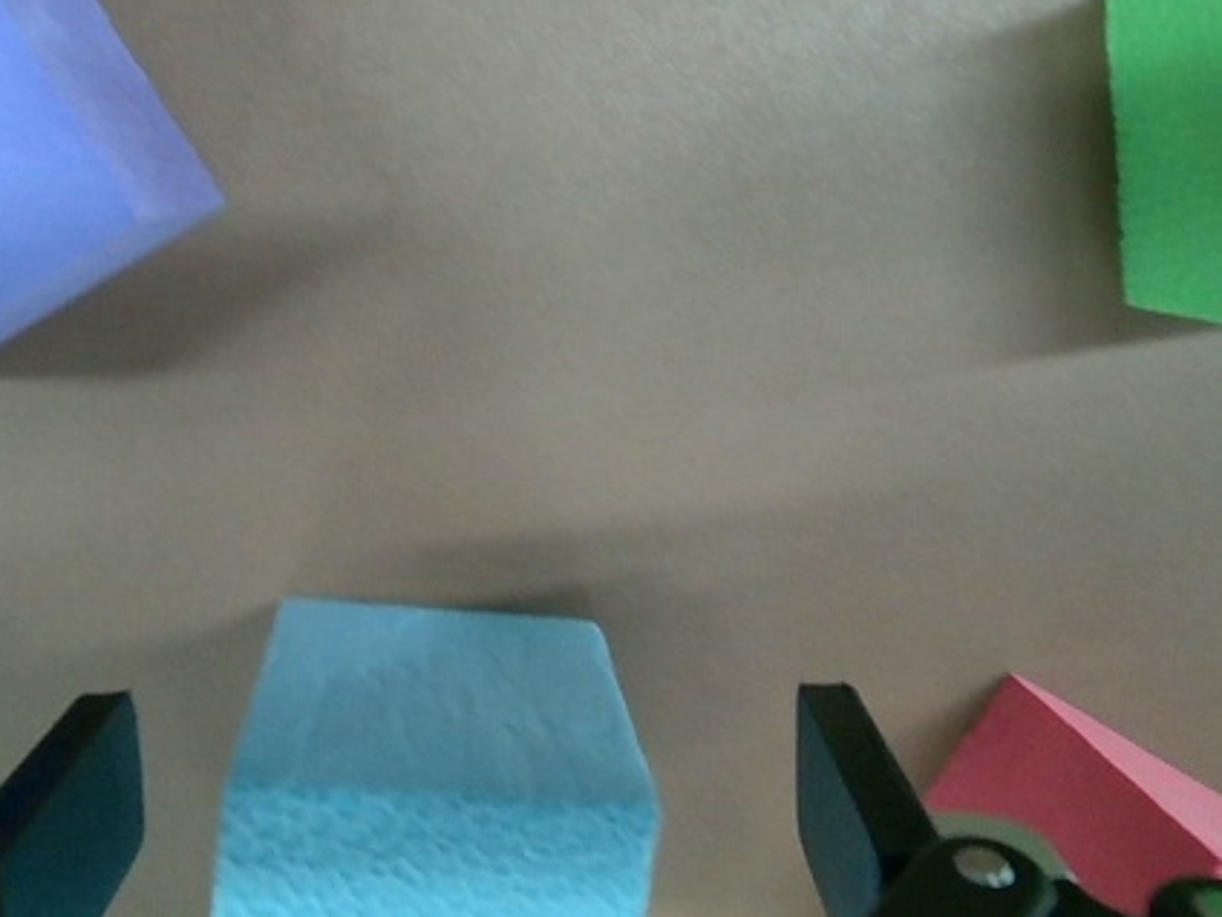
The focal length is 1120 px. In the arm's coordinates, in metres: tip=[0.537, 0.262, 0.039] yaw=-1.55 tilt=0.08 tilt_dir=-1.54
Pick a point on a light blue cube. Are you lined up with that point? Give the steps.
Light blue cube: at (430, 794)
Going straight down, the gripper lands at: (466, 631)
Gap right in the image ≈ -0.006 m
Gap up in the image ≈ -0.008 m
Image right, in the arm's axes = (cos(yaw), sin(yaw)) = (cos(-1.55), sin(-1.55)) = (0.021, -1.000)
Image up, in the arm's axes = (-sin(yaw), cos(yaw)) = (1.000, 0.021)
Move = gap right × image right + gap up × image up = -0.006 × (0.021, -1.000) + (-0.008) × (1.000, 0.021) = (-0.008, 0.006) m
New position = tip + move = (0.537, 0.262) + (-0.008, 0.006) = (0.529, 0.268) m
Length of the move = √((-0.008)² + 0.006²) = 0.010 m
Lined up (within 0.02 m)? 0.010 < 0.02, so yes
